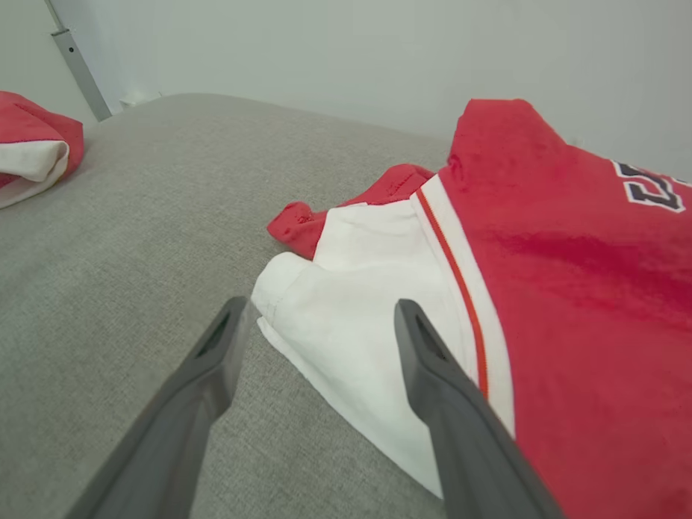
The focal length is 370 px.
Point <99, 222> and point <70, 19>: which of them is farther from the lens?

point <70, 19>

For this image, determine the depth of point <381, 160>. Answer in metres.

0.332

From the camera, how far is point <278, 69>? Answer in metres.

0.698

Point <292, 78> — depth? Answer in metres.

0.694

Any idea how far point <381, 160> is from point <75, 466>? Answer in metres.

0.296

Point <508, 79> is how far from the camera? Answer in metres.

0.496

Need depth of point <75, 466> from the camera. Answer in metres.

0.161

